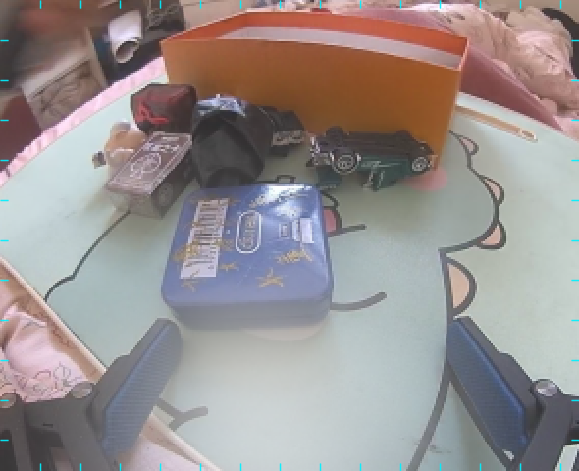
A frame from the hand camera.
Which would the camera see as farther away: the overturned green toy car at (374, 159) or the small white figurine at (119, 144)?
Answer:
In this photo, of the overturned green toy car at (374, 159) and the small white figurine at (119, 144), the more distant one is the small white figurine.
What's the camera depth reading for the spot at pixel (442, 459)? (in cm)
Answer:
The spot at pixel (442, 459) appears at a camera distance of 7.8 cm.
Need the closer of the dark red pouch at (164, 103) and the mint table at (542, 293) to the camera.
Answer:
Comparing the dark red pouch at (164, 103) with the mint table at (542, 293), the nearer to the camera is the mint table.
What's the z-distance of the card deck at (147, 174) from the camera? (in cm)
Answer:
The scene depth at the card deck at (147, 174) is 16.0 cm.
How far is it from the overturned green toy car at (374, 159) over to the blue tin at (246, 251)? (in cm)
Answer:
The straight-line distance between the overturned green toy car at (374, 159) and the blue tin at (246, 251) is 8.4 cm.
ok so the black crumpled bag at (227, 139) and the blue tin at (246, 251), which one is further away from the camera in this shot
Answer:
From the camera's viewpoint, the farther of the black crumpled bag at (227, 139) and the blue tin at (246, 251) is the black crumpled bag.
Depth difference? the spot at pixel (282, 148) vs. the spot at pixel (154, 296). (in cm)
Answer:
Relative to the camera, the spot at pixel (282, 148) is deeper than the spot at pixel (154, 296) by 6.4 cm.
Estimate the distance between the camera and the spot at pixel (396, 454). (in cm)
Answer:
From the viewpoint of this photo, the spot at pixel (396, 454) is 8.3 cm away.
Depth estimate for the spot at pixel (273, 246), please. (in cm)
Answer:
In camera coordinates, the spot at pixel (273, 246) has a depth of 12.0 cm.
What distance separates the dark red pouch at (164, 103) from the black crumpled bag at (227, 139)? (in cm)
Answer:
The 3D distance between the dark red pouch at (164, 103) and the black crumpled bag at (227, 139) comes to 7.3 cm.
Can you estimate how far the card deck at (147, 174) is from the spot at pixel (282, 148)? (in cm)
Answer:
The spot at pixel (282, 148) and the card deck at (147, 174) are 8.6 cm apart.
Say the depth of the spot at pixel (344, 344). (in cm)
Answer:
Relative to the camera, the spot at pixel (344, 344) sits at a depth of 11.4 cm.
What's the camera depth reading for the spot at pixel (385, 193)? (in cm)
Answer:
The spot at pixel (385, 193) is at a depth of 16.6 cm.
